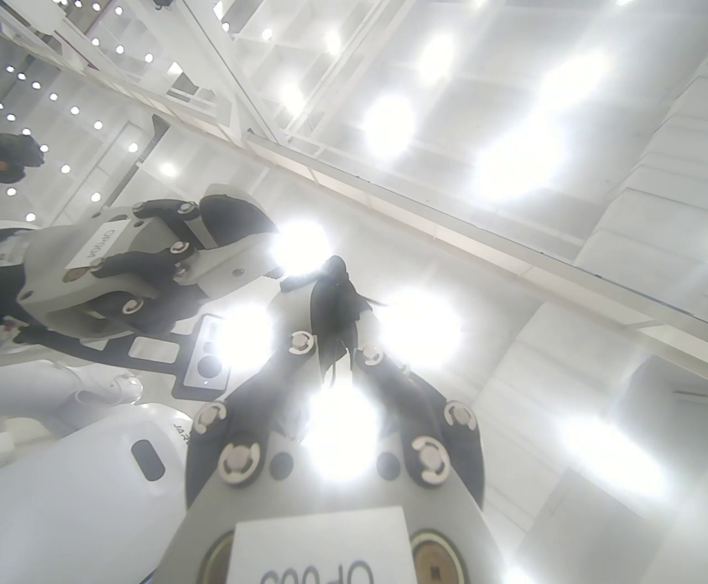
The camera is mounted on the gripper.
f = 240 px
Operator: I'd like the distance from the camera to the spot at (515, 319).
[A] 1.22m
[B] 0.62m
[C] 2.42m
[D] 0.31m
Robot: C
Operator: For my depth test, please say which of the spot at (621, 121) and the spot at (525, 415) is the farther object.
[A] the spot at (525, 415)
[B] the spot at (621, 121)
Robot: B
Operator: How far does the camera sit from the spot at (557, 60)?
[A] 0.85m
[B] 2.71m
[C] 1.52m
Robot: B
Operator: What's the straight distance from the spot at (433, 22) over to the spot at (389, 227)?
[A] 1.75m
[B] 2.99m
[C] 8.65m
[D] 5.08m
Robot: B
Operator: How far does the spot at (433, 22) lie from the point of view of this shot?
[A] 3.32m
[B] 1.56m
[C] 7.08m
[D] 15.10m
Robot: A
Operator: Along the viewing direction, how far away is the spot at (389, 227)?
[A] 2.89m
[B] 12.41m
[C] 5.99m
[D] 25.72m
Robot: A
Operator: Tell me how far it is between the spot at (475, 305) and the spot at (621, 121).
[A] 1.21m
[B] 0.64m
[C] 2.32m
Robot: C
